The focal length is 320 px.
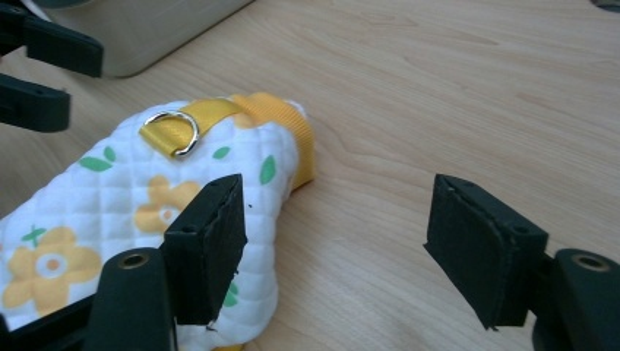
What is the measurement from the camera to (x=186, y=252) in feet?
0.215

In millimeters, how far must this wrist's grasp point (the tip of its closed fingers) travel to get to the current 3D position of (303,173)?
79

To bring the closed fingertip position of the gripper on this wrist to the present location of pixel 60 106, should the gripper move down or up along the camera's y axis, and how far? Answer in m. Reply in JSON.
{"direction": "up", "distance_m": 0.041}

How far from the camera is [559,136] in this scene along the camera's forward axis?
195mm

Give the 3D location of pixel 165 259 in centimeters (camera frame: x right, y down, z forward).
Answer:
(-3.0, 1.8, 6.6)

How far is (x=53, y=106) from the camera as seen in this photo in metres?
0.153

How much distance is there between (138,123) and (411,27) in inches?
10.01

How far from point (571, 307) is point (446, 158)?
15.4 centimetres

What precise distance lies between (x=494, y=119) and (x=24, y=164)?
0.362 meters

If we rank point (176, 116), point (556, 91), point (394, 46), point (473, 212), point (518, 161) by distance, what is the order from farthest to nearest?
point (394, 46) > point (556, 91) > point (518, 161) > point (176, 116) > point (473, 212)

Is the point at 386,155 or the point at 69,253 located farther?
the point at 386,155

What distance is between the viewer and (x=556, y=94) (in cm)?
21.7

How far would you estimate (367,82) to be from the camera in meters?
0.255

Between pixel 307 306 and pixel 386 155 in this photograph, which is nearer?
pixel 307 306

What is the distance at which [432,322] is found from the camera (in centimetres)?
14.5

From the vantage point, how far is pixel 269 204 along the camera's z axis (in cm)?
13.8

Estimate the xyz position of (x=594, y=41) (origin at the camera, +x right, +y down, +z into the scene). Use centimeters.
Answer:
(21.8, -10.2, 24.2)

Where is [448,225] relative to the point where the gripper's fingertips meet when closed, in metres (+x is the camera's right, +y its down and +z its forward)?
(0.030, 0.008, -0.024)

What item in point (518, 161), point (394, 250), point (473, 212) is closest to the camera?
point (473, 212)

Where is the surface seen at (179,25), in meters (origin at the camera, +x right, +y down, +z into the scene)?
(-0.132, -0.152, 0.320)

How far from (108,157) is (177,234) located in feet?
0.299

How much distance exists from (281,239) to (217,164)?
68 mm

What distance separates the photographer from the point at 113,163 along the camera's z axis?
5.18 inches

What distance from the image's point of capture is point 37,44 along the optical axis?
189 mm

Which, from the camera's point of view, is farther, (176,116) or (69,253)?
(176,116)

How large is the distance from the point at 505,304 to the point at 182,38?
357mm

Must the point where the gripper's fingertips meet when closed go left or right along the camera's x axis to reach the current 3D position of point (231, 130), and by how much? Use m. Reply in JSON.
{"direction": "left", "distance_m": 0.043}
